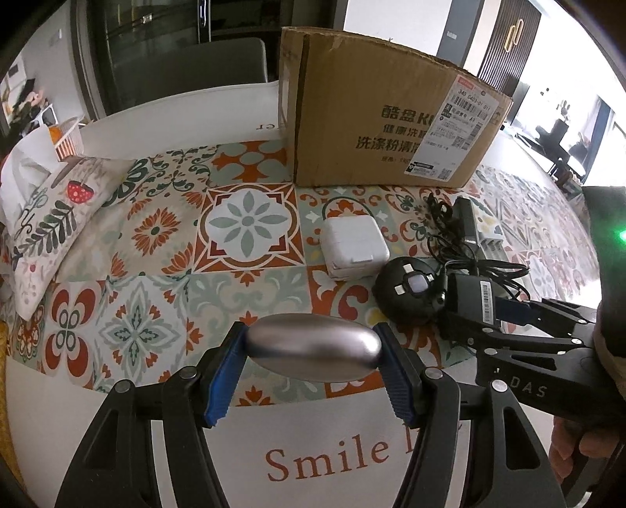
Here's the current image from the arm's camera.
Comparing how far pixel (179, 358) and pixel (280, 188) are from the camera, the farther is pixel (280, 188).
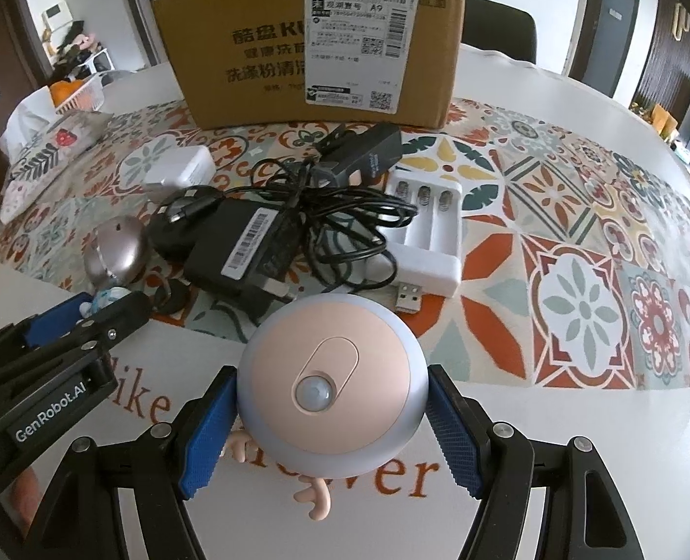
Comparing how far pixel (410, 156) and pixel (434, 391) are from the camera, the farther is pixel (410, 156).
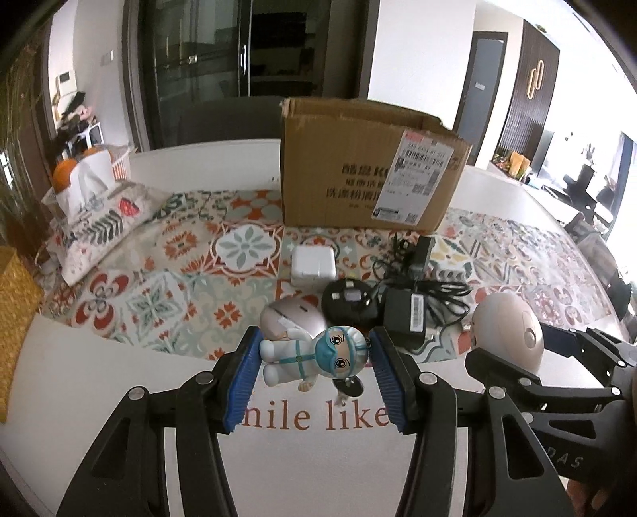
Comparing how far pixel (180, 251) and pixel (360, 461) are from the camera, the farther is pixel (180, 251).
